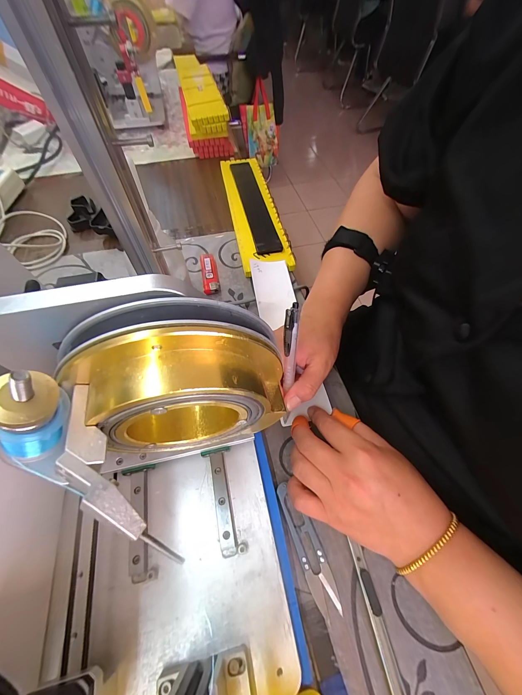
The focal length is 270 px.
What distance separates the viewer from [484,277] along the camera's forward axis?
0.557 feet

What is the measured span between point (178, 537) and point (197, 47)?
6.018ft

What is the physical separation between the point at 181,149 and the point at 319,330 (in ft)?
2.112

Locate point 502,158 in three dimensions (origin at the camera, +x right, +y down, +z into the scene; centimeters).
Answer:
(15.1, -11.8, 16.6)

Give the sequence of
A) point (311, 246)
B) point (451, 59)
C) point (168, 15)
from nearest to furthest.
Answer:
point (451, 59) < point (168, 15) < point (311, 246)

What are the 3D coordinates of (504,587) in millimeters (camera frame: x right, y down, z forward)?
(168, 166, 183)

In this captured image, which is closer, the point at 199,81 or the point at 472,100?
the point at 472,100

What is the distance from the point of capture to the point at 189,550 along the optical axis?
21.9 centimetres

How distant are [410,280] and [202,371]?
0.201 m

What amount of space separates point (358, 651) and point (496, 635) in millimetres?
97

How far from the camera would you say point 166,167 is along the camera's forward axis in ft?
1.898

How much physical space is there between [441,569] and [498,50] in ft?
1.181

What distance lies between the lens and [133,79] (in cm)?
62.0

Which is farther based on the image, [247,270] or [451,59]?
[247,270]

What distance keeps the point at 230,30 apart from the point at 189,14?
0.309 meters

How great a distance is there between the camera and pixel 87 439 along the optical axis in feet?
0.371

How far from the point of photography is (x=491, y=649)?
0.176 metres

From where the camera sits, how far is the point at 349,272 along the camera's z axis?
323mm

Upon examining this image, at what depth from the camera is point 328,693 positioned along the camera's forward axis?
0.631ft

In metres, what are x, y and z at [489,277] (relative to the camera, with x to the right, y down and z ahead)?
(0.144, -0.044, 0.167)

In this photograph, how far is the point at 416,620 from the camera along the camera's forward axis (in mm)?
216

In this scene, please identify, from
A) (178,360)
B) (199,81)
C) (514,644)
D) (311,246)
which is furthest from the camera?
(311,246)

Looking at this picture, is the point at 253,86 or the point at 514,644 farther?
the point at 253,86
